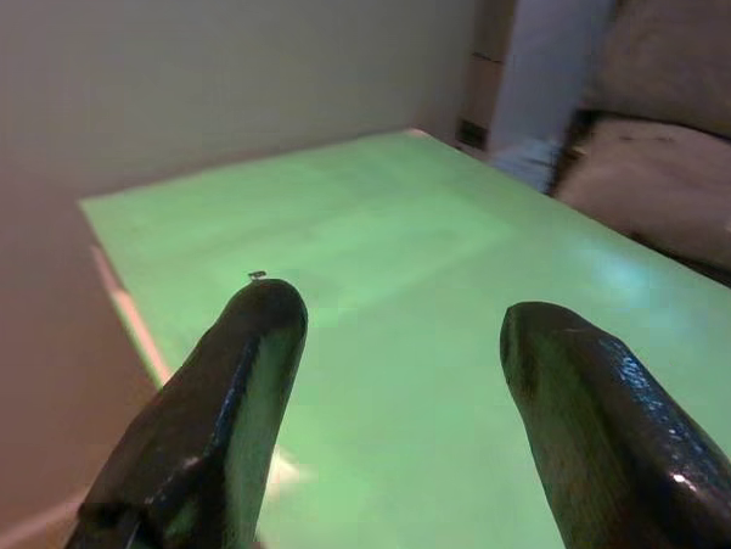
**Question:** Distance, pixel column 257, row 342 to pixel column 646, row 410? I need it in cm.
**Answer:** 5.4

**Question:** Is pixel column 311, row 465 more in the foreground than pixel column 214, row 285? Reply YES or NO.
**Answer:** YES.

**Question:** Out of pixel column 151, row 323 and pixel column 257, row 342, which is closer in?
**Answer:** pixel column 257, row 342

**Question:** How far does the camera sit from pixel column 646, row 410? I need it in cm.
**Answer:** 6.3

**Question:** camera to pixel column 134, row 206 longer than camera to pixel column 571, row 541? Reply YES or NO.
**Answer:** YES.

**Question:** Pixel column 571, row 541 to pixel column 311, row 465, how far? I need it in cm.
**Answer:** 24.1

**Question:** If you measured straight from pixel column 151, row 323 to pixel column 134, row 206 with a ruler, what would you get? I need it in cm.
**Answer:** 18.8

